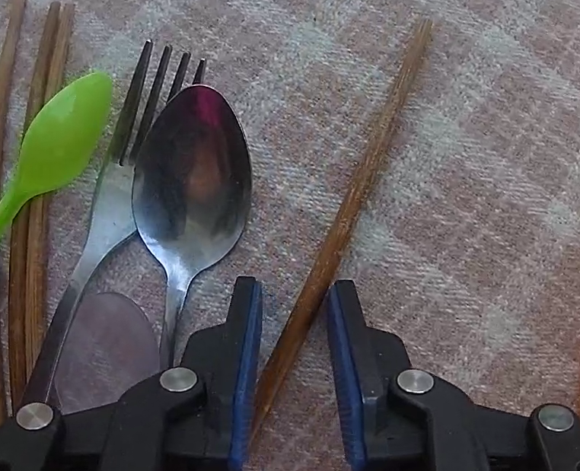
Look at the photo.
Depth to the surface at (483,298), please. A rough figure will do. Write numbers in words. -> Five inches
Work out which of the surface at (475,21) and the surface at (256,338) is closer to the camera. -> The surface at (256,338)
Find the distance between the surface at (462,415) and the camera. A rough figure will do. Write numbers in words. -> Three inches
